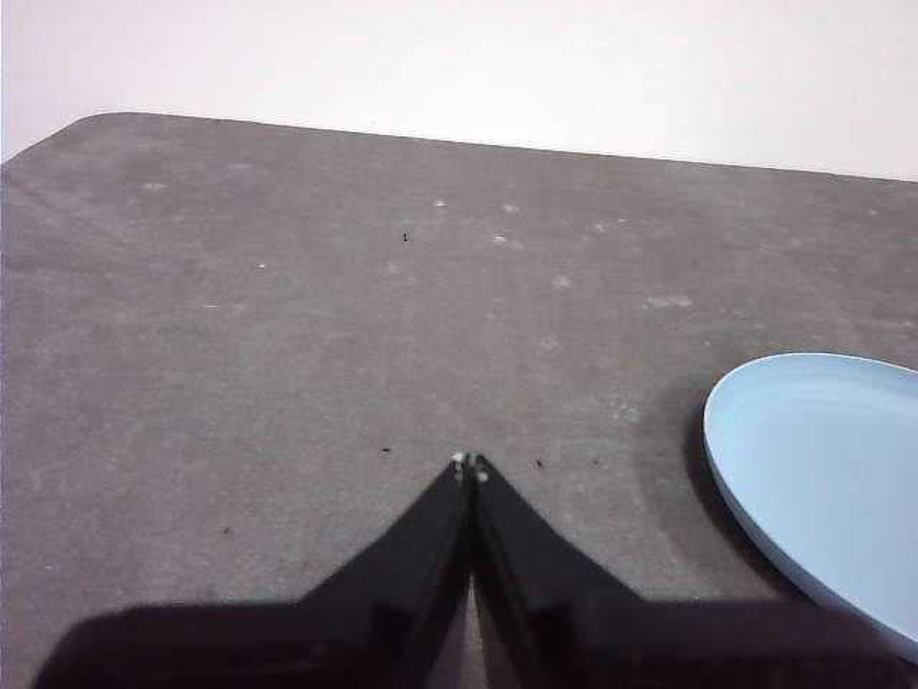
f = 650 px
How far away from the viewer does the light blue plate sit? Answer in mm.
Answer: 330 millimeters
